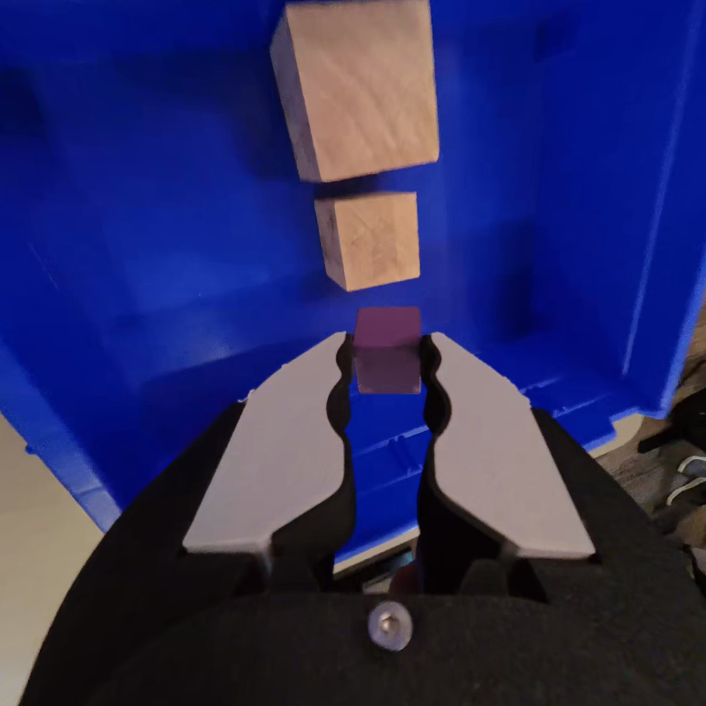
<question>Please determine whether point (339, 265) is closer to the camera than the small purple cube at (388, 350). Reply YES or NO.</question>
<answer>NO</answer>
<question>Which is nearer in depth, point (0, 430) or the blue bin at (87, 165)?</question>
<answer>the blue bin at (87, 165)</answer>
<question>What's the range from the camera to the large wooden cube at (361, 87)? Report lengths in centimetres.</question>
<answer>13.6 centimetres</answer>
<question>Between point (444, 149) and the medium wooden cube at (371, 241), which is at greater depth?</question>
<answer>point (444, 149)</answer>
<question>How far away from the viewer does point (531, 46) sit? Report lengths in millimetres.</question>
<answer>194 millimetres</answer>
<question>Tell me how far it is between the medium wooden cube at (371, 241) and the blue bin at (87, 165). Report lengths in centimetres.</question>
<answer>12.0 centimetres</answer>
